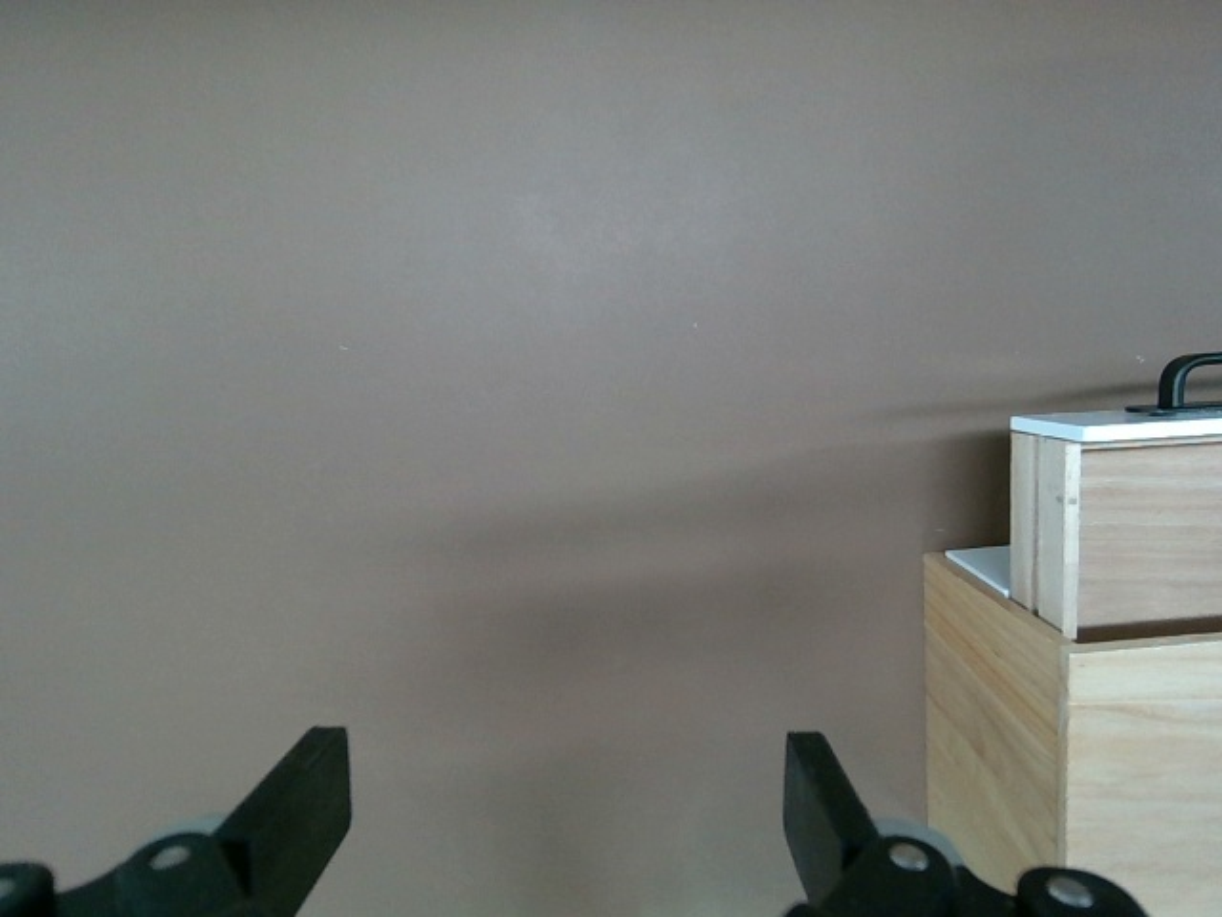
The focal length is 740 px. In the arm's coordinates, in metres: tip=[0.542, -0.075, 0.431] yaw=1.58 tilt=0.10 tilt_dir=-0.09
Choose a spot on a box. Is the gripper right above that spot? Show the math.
Box: at (1114, 488)
Spot straight below the gripper: (609, 440)
Gap right in the picture ~ 0.297 m
Gap up in the picture ~ -0.007 m
Picture right, in the arm's axes = (cos(yaw), sin(yaw)) = (cos(1.58), sin(1.58)) = (-0.009, 1.000)
Picture up, in the arm's axes = (-sin(yaw), cos(yaw)) = (-1.000, -0.009)
Move = gap right * picture right + gap up * picture up = 0.297 * (-0.009, 1.000) + (-0.007) * (-1.000, -0.009) = (0.004, 0.297) m
New position = tip + move = (0.542, -0.075) + (0.004, 0.297) = (0.546, 0.222) m
Length of the move = sqrt(0.004**2 + 0.297**2) = 0.297 m
Lined up (within 0.02 m)? 0.297 >= 0.02, so no
